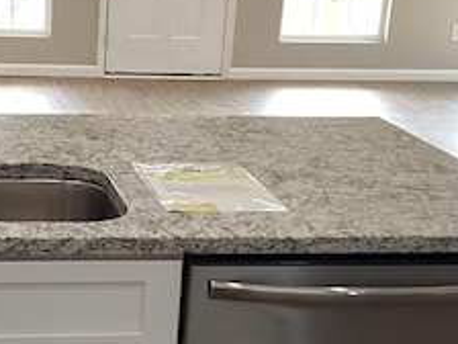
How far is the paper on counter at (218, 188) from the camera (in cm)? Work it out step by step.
Edge pixels: (133, 164), (286, 210)
Actual size: about 28.7 cm
Size in pixels = sqrt((286 - 133)^2 + (210 - 164)^2) = 160 px
Focal length: about 1150 px
Depth = focal length * actual size / size in pixels = 1150 * 28.7 / 160 = 206.3 cm
